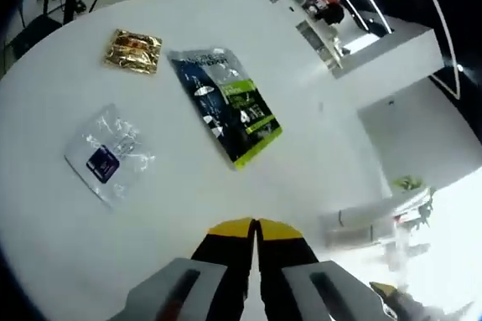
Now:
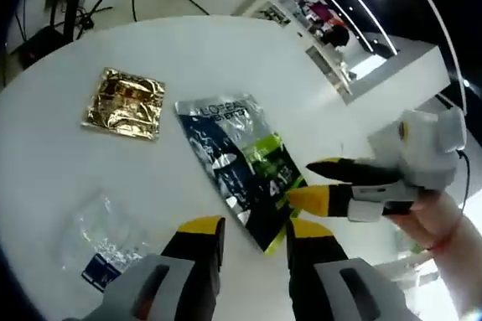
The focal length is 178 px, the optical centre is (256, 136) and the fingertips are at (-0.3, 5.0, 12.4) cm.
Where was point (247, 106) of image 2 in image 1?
[226, 58]
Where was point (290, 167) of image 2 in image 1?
[262, 106]
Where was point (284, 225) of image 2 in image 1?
[253, 148]
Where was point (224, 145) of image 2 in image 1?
[204, 80]
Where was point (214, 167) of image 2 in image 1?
[195, 94]
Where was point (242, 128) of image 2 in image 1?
[221, 72]
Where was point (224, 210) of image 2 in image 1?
[201, 125]
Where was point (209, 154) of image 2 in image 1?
[192, 85]
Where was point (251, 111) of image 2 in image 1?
[229, 62]
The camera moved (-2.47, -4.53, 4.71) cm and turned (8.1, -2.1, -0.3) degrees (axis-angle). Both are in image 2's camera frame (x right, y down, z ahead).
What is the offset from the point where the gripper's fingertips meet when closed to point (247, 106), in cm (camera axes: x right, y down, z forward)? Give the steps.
Match in image 1: (226, 58)
Lens distortion: too large to triangulate
Depth ≈ 21.5 cm
Right of the camera = (x − centre x) × depth / focal length = (247 − 256) × 21.5 / 178 = -1.1 cm
Down from the camera = (y − centre y) × depth / focal length = (106 − 136) × 21.5 / 178 = -3.6 cm
From the fingertips = (right, down, depth) − fingertips = (-1.1, -3.6, 21.5) − (-0.3, 5.0, 12.4) = (-0.8, -8.6, 9.1) cm
Would the fingertips close on that exact spot? no
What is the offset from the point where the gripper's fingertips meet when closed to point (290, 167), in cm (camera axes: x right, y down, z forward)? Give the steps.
Match in image 1: (262, 106)
Lens distortion: small
Corrected for the turn = (262, 106) rotated by (-8.1, 2.1, 0.3) degrees = (269, 131)
Parallax in y = 131 − 167 = -36 px
Pixels from centre = 131 − 136 = -5 px
Depth = (focal length × move down − pixels from centre × move ahead) / parallax = (178 × (-4.53) − (-5) × 4.71) / (-36) = (-806.34 − (-23.55)) / (-36) = -782.79 / (-36) = 21.7 cm
Right of the camera = (x − centre x) × depth / focal length = (290 − 256) × 21.7 / 178 = 4.1 cm
Down from the camera = (y − centre y) × depth / focal length = (167 − 136) × 21.7 / 178 = 3.8 cm
From the fingertips = (right, down, depth) − fingertips = (4.1, 3.8, 21.7) − (-0.3, 5.0, 12.4) = (4.4, -1.2, 9.3) cm
Would the fingertips close on that exact spot? no
